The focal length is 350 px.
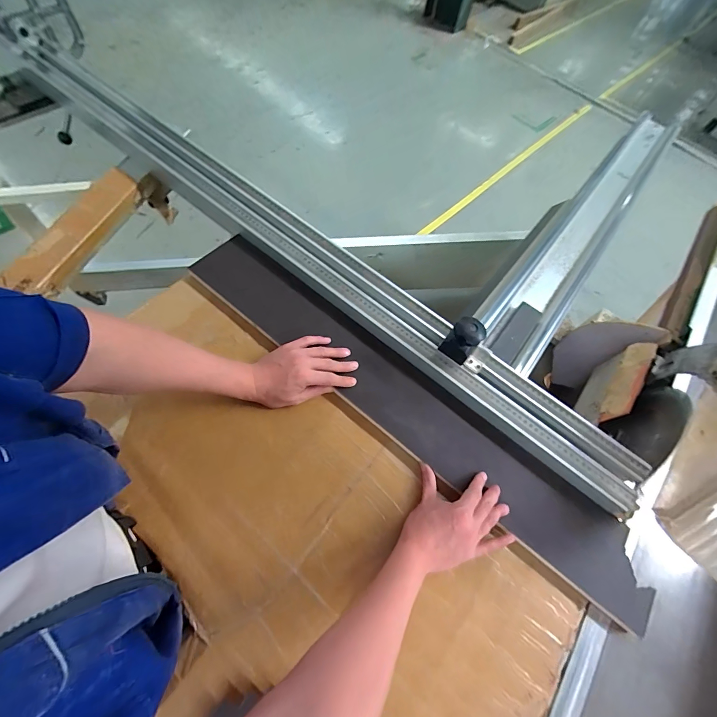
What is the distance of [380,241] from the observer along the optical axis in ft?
4.715

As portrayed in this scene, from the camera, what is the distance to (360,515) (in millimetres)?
505

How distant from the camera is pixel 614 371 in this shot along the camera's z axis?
777 millimetres

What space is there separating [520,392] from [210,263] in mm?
612

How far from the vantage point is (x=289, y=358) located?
0.542 meters

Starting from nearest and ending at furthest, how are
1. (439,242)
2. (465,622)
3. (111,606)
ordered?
(111,606), (465,622), (439,242)

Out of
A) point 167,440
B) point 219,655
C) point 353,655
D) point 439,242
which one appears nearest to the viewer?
point 353,655

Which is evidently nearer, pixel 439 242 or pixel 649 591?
pixel 649 591

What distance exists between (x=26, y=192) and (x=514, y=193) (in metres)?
2.683

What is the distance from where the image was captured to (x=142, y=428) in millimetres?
524

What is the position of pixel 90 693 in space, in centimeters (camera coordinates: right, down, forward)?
(-14.3, 17.9, 18.5)

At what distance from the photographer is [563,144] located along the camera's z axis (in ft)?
7.343

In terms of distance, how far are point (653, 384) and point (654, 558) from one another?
1.142 feet

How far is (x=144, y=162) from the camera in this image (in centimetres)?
78.8

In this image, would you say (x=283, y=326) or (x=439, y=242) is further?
(x=439, y=242)

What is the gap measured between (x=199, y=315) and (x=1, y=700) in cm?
54.7

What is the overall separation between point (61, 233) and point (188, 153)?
310 mm

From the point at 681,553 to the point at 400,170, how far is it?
7.901 ft

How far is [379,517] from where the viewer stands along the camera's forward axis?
506 millimetres

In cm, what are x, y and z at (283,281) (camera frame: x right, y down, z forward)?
(-14.6, -14.9, 67.2)

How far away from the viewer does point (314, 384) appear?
542 millimetres

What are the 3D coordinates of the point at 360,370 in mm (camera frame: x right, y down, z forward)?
(4, 20, 580)

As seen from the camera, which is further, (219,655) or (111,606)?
(219,655)
